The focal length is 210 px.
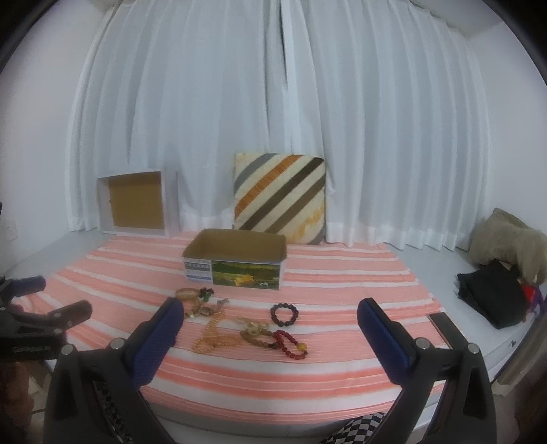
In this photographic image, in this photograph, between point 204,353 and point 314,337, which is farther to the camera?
point 314,337

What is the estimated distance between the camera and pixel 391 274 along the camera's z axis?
2.143 feet

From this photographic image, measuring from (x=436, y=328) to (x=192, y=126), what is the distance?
114.3 centimetres

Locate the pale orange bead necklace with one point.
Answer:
(214,336)

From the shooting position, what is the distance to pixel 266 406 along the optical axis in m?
0.245

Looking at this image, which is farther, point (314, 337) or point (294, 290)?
point (294, 290)

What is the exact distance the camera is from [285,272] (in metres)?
0.666

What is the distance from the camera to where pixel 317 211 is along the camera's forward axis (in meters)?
0.866

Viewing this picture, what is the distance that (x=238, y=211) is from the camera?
882mm

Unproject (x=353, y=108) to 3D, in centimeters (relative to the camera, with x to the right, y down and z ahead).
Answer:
(35.3, -53.5, 70.8)

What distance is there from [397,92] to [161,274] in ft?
4.139

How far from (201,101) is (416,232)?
4.001ft

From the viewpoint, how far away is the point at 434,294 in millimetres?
528

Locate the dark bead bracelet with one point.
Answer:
(283, 314)

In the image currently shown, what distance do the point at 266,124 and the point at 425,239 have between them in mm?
1012

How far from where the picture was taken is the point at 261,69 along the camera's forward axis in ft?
2.353

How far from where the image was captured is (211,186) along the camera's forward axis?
86.8cm

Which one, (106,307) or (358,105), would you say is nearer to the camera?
(106,307)

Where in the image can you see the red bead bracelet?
(291, 343)

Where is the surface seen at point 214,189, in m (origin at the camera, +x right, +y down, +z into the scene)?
(-0.238, -0.199, 0.873)
